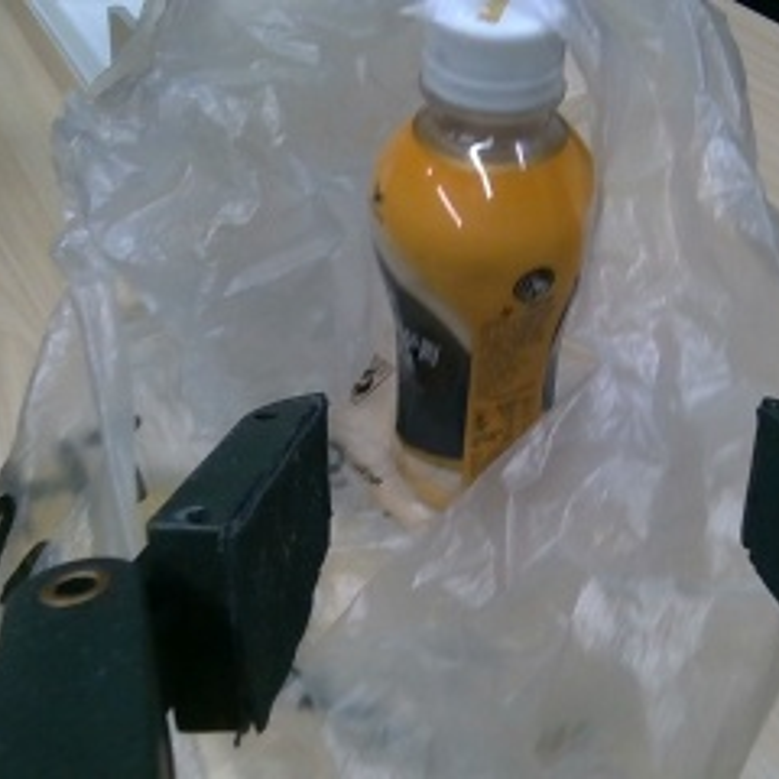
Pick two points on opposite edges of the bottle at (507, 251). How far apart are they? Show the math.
Physical size ≈ 4.8 cm
Edge pixels: (382, 260), (583, 246)
Size in pixels = √((583 - 382)² + (260 - 246)²) = 201 px
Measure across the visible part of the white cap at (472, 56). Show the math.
Physical size ≈ 2.9 cm
Edge pixels: (423, 56), (563, 56)
Size in pixels = 563 - 423 = 140 px
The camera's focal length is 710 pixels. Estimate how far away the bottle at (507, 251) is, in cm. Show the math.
Distance from the camera = focal length · physical size / size in pixels = 710 · 4.8 / 201 = 17.0 cm
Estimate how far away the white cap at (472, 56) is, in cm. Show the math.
Distance from the camera = focal length · physical size / size in pixels = 710 · 2.9 / 140 = 14.7 cm
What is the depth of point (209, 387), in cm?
23.3
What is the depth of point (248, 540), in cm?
7.1
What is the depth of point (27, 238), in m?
0.337
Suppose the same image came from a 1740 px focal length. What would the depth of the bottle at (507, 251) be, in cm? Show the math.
Distance from the camera = focal length · physical size / size in pixels = 1740 · 4.8 / 201 = 41.6 cm
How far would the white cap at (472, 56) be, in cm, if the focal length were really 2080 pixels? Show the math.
Distance from the camera = focal length · physical size / size in pixels = 2080 · 2.9 / 140 = 43.1 cm
